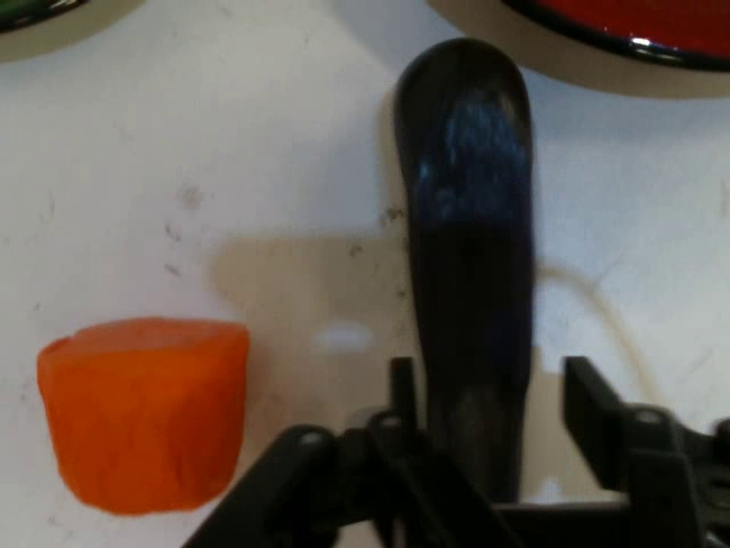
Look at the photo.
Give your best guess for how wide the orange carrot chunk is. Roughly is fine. 6 cm
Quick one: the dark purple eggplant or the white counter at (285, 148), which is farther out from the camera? The white counter
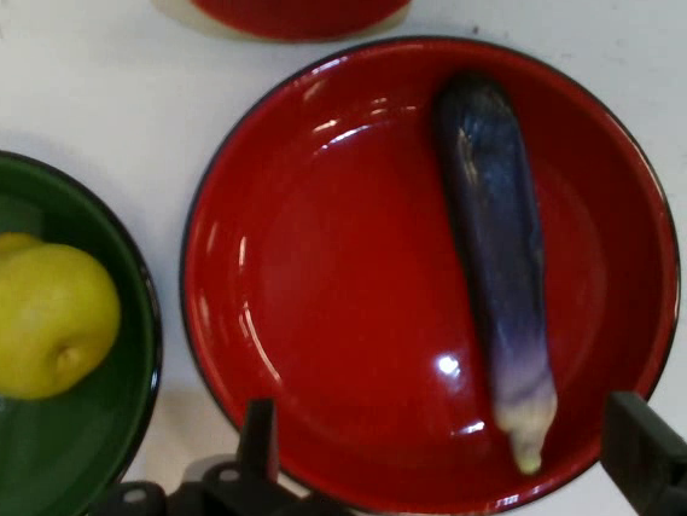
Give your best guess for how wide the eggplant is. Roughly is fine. 4 cm
